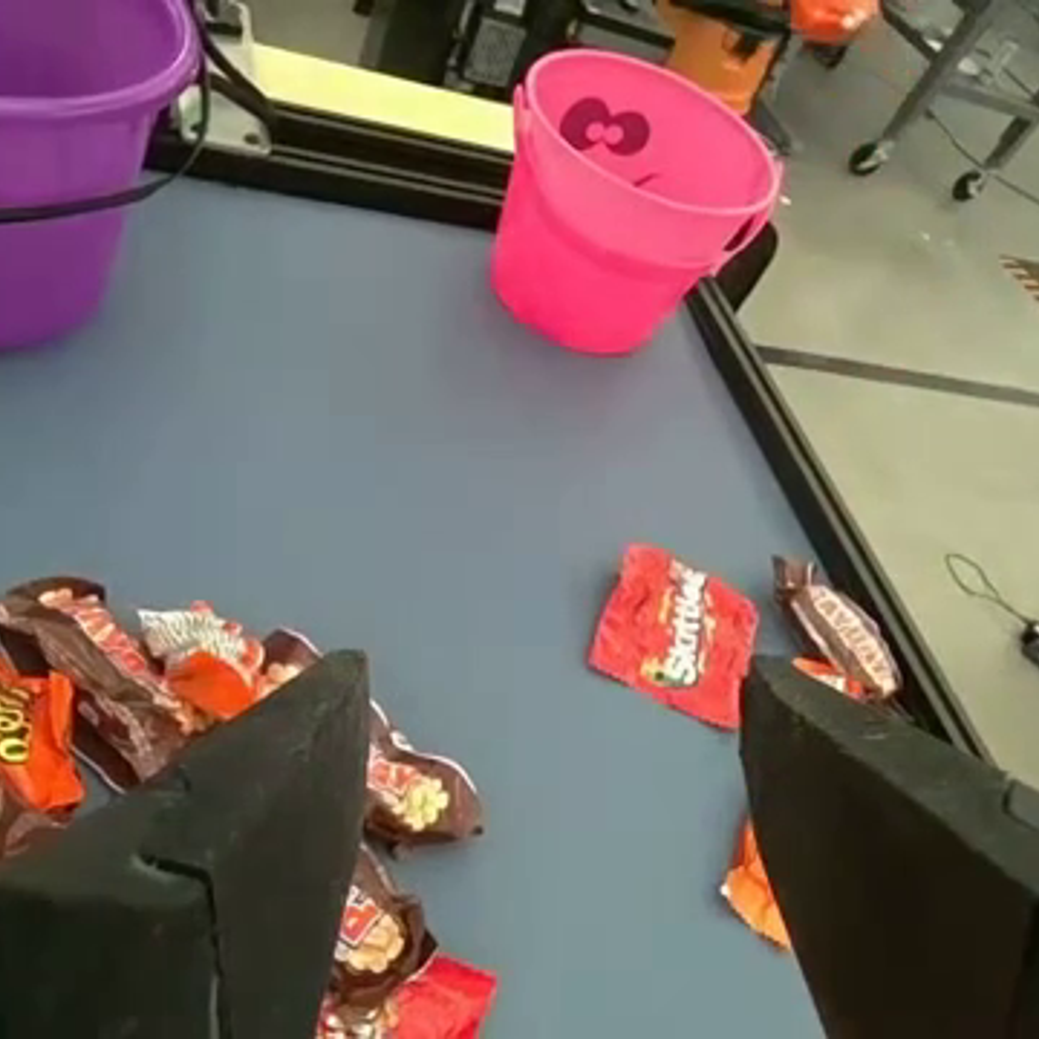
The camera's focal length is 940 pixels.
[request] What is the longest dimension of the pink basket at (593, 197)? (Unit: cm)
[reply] 17.2 centimeters
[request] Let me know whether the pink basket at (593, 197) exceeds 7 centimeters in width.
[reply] Yes
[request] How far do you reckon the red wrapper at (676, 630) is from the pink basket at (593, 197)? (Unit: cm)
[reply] 21.7 centimeters
